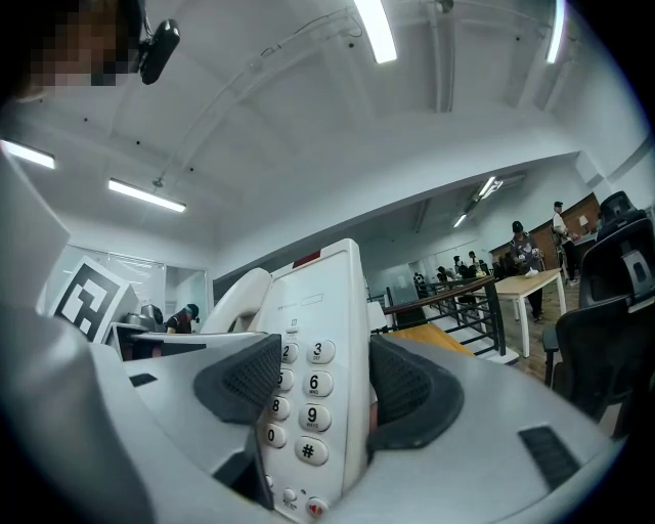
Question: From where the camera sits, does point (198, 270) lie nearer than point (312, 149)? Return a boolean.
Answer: False

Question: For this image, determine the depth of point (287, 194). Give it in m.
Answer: 2.52 m.

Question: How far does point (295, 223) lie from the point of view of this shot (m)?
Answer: 2.30 m.

